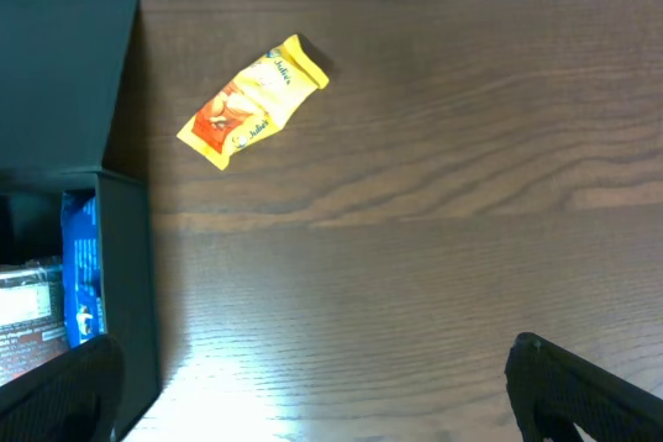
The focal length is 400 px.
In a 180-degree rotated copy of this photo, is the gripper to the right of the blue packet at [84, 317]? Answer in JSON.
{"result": "no"}
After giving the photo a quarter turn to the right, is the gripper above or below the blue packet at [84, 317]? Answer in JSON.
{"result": "below"}
